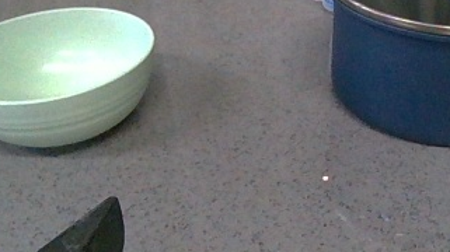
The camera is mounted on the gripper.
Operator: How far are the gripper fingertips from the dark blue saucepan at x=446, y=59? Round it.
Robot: 10 in
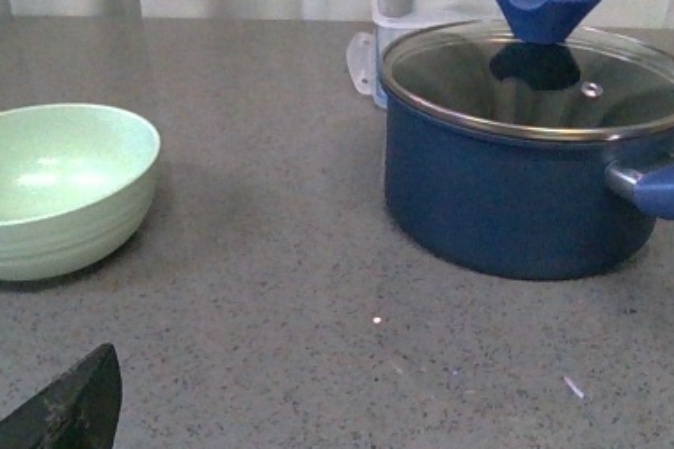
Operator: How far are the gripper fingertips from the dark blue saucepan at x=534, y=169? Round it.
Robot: 10 in
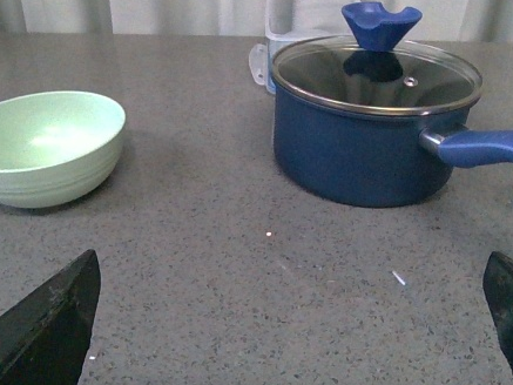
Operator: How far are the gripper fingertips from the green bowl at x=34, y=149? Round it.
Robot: 15 in
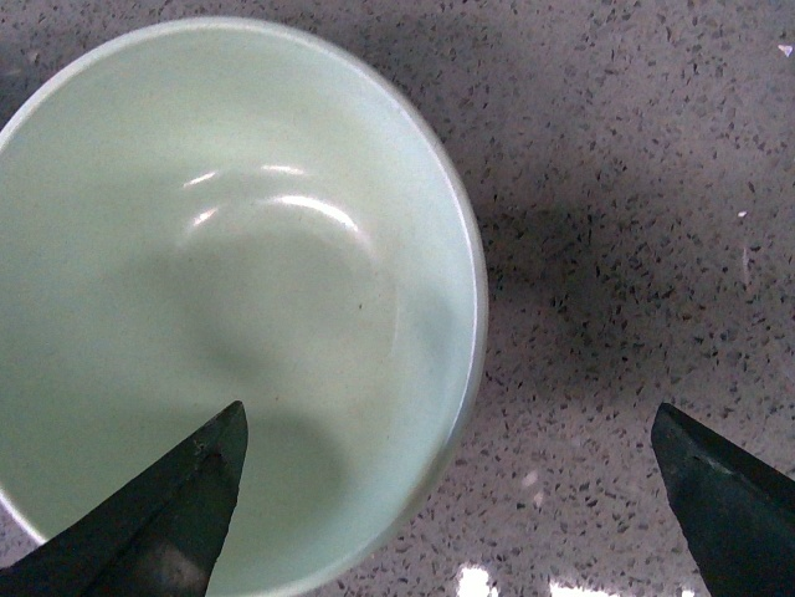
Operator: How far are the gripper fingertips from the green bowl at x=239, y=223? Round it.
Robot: 4 in
